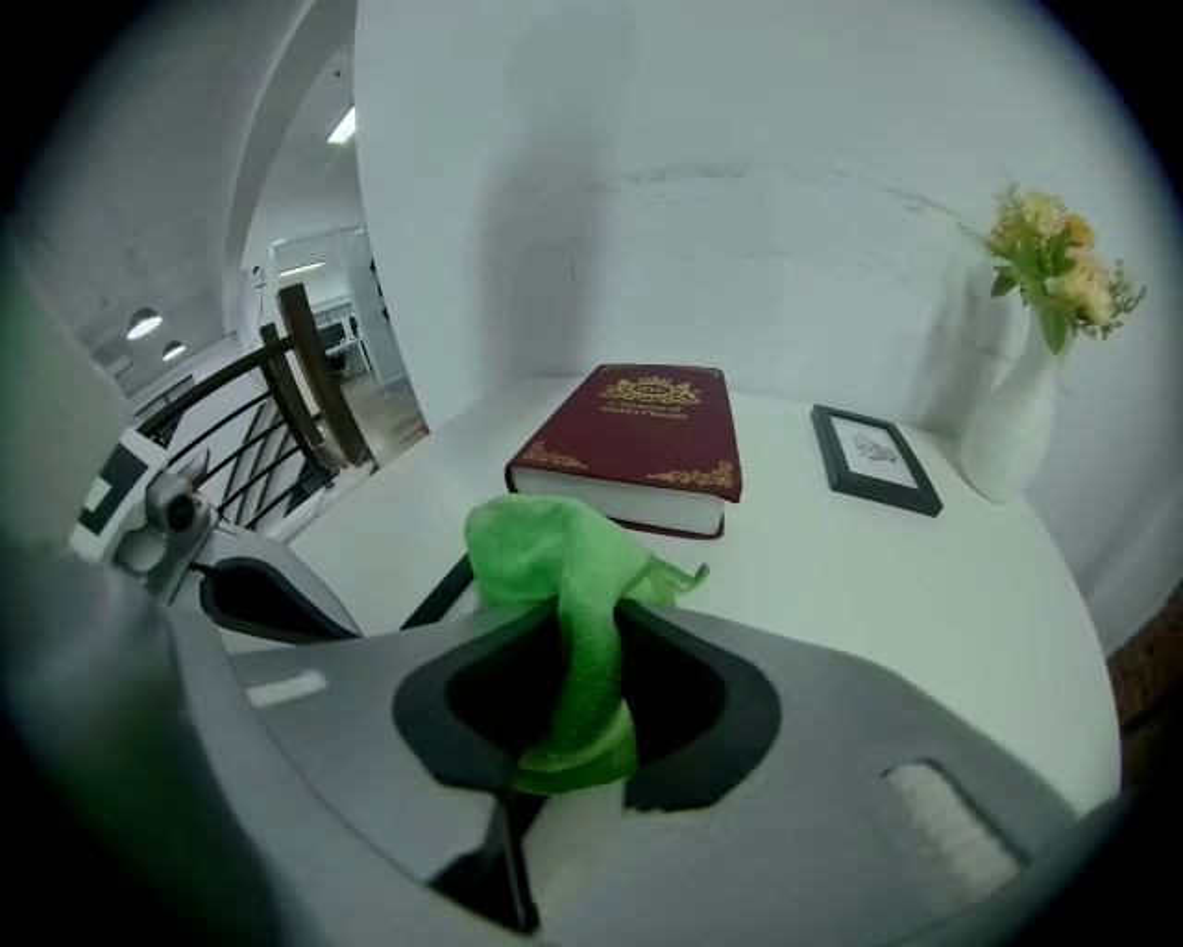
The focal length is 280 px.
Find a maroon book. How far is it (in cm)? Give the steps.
Location: (640, 426)
Edges: (537, 429), (740, 459)
Apparent size = √((740 - 537)² + (459 - 429)²) = 205 px
True size ≈ 15.3 cm
Depth = focal length · true size / apparent size = 280 · 15.3 / 205 = 20.9 cm
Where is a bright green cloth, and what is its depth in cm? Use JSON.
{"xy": [555, 552], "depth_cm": 11.4}
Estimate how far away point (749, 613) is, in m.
0.13
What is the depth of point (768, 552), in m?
0.16
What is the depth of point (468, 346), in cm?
51.3
